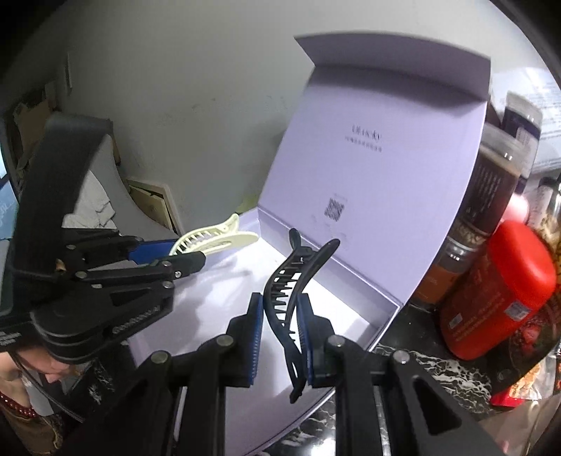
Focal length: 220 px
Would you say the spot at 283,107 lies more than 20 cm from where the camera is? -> yes
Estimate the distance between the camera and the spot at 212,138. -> 47.0 cm
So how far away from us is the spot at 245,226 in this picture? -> 30.0 cm
